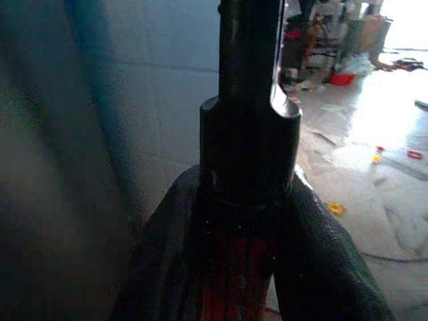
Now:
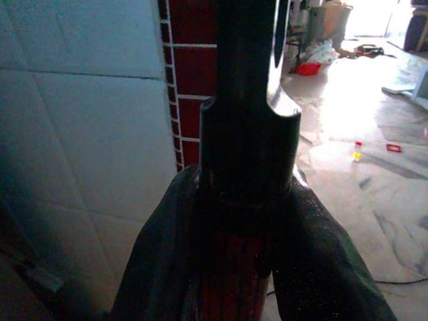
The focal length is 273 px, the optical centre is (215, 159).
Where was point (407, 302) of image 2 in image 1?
[400, 275]
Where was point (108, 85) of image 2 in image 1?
[193, 76]
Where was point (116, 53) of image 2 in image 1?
[201, 59]
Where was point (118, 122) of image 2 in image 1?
[195, 98]
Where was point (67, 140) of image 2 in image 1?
[160, 109]
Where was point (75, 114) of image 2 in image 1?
[170, 92]
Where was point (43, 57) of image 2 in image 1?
[158, 60]
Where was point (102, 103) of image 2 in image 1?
[187, 86]
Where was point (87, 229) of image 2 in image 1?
[160, 172]
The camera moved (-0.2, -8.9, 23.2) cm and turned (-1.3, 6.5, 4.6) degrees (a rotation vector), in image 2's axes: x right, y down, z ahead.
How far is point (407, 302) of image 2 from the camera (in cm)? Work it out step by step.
Same point in image 1: (400, 275)
Lens distortion: small
Without the rotation = (400, 275) rotated by (1.3, -6.5, -4.6) degrees = (364, 247)
Parallax in y = 247 - 302 = -55 px
Pixels from centre = 247 - 159 = 88 px
Depth = (focal length · move down - pixels from centre · move ahead) / parallax = (273 · (-8.9) - 88 · 23.2) / (-55) = (-2429.7 - 2041.6) / (-55) = -4471.3 / (-55) = 81.3 cm
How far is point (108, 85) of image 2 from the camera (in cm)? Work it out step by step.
Same point in image 1: (193, 76)
Lens distortion: small
Without the rotation = (193, 76) rotated by (1.3, -6.5, -4.6) degrees = (154, 71)
Parallax in x = 154 - 108 = 46 px
Pixels from centre = 154 - 215 = -61 px
Depth = (focal length · move right - pixels from centre · move ahead) / parallax = (273 · (-0.2) - (-61) · 23.2) / 46 = (-54.6 - (-1415.2)) / 46 = 1360.6 / 46 = 29.6 cm
